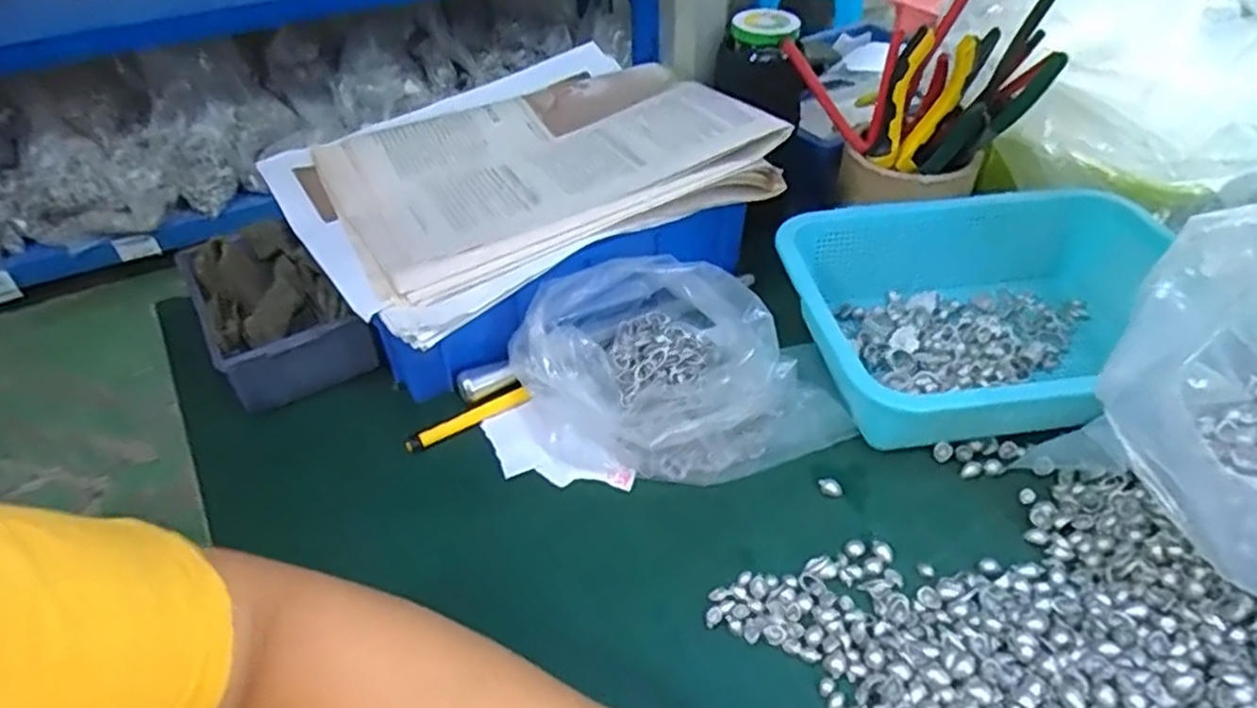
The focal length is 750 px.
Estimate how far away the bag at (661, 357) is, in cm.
47.4
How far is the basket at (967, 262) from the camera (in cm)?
51.1
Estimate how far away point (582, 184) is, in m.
0.509
